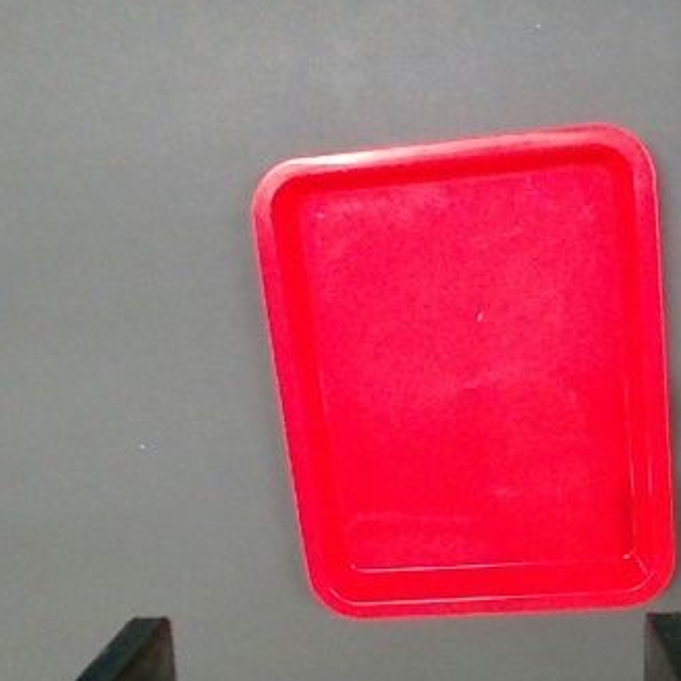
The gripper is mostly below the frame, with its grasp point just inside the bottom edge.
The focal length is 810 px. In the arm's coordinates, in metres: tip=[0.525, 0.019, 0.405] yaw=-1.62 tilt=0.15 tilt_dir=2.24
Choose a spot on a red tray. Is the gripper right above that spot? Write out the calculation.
Red tray: at (461, 366)
Going straight down, the gripper lands at: (512, 344)
Error right in the picture ≈ -0.036 m
Error up in the picture ≈ -0.016 m
Picture right, in the arm's axes = (cos(yaw), sin(yaw)) = (cos(-1.62), sin(-1.62)) = (-0.049, -0.999)
Picture up, in the arm's axes = (-sin(yaw), cos(yaw)) = (0.999, -0.049)
Move = error right · picture right + error up · picture up = -0.036 · (-0.049, -0.999) + (-0.016) · (0.999, -0.049) = (-0.014, 0.037) m
Target = tip + move = (0.525, 0.019) + (-0.014, 0.037) = (0.511, 0.056) m
Length of the move = √((-0.014)² + 0.037²) = 0.040 m
Lined up (within 0.02 m)? 0.040 ≥ 0.02, so no
